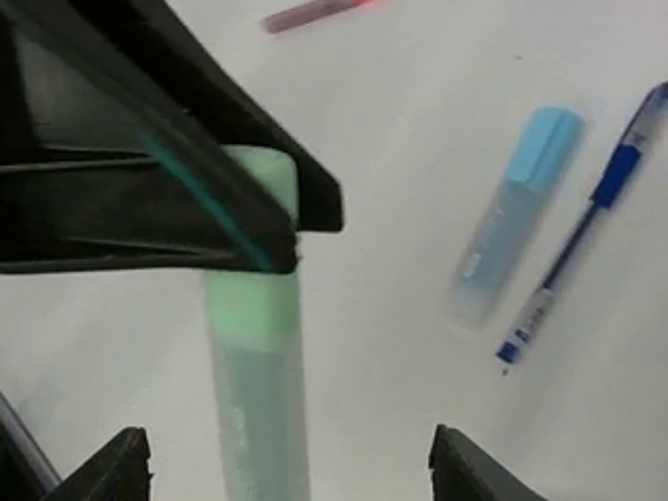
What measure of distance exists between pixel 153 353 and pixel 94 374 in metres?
0.06

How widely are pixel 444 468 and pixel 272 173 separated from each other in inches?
2.83

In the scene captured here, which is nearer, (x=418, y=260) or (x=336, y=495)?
(x=336, y=495)

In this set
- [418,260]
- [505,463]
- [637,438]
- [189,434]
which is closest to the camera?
[637,438]

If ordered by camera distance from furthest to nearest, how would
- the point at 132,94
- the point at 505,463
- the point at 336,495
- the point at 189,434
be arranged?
the point at 189,434 > the point at 336,495 > the point at 505,463 > the point at 132,94

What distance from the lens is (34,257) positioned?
0.591ft

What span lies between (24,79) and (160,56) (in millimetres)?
30

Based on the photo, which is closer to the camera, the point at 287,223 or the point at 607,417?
the point at 287,223

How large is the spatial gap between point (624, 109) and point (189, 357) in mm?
277

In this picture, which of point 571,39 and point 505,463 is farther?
point 571,39

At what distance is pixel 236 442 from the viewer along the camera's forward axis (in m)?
0.20

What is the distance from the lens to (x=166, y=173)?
0.549ft

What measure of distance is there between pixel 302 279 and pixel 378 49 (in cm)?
15.9

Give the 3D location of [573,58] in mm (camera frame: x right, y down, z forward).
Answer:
(123, -98, 442)

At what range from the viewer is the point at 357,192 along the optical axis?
48.5 cm

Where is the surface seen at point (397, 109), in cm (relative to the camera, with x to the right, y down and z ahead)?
(3.7, -8.2, 49.8)

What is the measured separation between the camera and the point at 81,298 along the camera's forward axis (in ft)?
1.95

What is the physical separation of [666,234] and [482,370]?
9.9cm

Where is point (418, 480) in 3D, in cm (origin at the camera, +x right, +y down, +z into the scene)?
(3.9, 10.6, 37.3)

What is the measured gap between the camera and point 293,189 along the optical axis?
0.18 meters

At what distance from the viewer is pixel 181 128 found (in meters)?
0.17

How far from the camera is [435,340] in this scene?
0.41m

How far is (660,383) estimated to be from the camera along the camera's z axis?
334 millimetres
